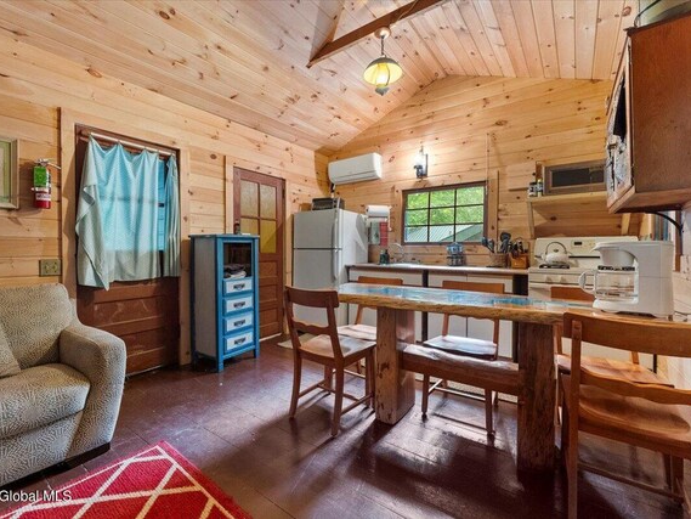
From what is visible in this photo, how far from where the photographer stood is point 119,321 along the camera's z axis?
2.77 m

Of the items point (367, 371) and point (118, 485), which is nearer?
point (118, 485)

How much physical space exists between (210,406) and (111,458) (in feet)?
2.18

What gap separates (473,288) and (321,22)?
2.68 m

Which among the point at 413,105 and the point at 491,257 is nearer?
the point at 491,257

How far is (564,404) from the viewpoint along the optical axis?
1619 millimetres

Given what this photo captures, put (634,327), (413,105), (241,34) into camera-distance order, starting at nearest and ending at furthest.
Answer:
(634,327), (241,34), (413,105)

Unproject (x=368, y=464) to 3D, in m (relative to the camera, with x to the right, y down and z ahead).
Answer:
(0.12, 1.06, 1.71)

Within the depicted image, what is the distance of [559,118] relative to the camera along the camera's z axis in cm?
339

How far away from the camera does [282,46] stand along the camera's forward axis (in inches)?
120

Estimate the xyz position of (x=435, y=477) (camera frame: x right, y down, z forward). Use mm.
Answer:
(438, 1066, 1637)

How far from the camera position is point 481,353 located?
2055 millimetres

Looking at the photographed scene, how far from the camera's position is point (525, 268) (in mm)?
3378

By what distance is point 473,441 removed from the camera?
1928 mm

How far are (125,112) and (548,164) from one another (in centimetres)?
396

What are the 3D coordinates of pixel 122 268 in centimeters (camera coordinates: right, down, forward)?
(-188, 7, 274)

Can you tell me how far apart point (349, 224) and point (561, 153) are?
2.35 metres

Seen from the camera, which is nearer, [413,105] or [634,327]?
[634,327]

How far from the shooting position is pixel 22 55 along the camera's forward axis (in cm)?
220

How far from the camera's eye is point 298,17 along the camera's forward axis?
2846 millimetres

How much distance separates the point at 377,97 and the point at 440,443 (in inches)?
150

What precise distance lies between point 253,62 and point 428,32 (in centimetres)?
173

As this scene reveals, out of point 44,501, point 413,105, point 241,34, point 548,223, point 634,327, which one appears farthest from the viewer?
point 413,105
